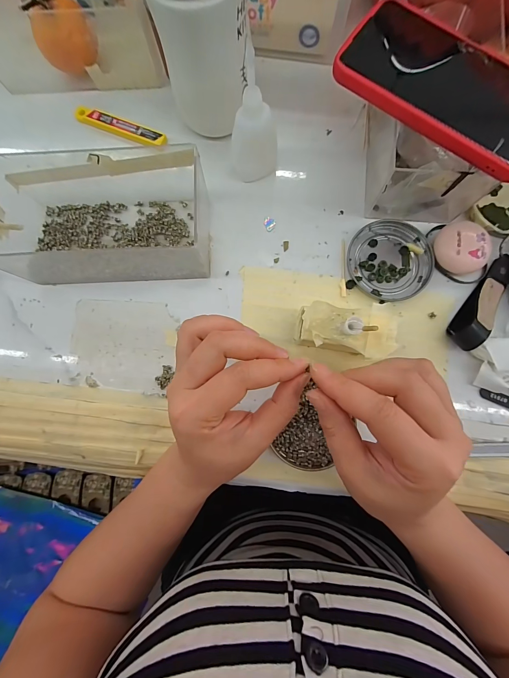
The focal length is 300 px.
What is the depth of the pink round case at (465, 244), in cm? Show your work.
Endpoints: (432, 248), (492, 248)
True span ≈ 5.5 cm
Span in pixels = 492 − 432 = 60 px
Depth = focal length × true span / span in pixels = 300 × 5.5 / 60 = 27.5 cm
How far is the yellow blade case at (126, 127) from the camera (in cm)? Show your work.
Endpoints: (75, 111), (166, 144)
True span ≈ 10.3 cm
Span in pixels = √((166 − 75)² + (144 − 111)²) = 97 px
Depth = focal length × true span / span in pixels = 300 × 10.3 / 97 = 31.9 cm
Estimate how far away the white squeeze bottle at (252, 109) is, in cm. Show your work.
Endpoints: (249, 35), (248, 182)
True span ≈ 12.8 cm
Span in pixels = √((249 − 248)² + (182 − 35)²) = 147 px
Depth = focal length × true span / span in pixels = 300 × 12.8 / 147 = 26.1 cm
